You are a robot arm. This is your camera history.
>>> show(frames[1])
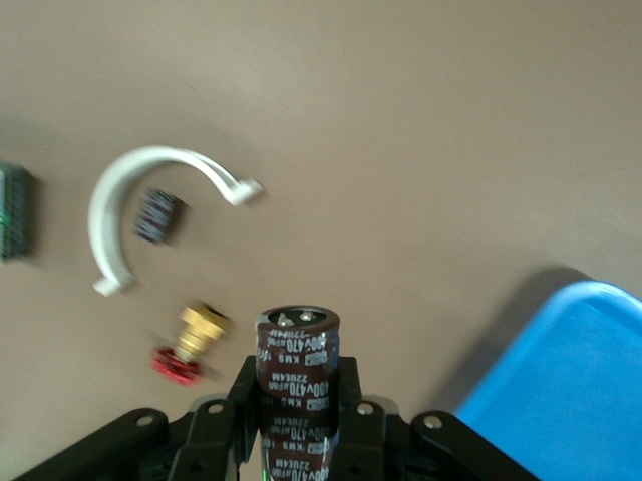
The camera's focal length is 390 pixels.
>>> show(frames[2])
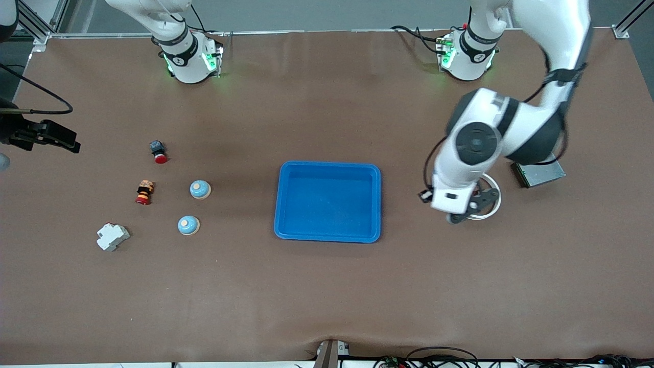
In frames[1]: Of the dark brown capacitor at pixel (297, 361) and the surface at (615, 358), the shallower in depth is the dark brown capacitor at pixel (297, 361).
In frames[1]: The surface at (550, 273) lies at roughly thirteen inches from the camera.
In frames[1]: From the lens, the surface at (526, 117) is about thirteen inches away.
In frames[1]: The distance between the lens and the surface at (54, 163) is sixteen inches.
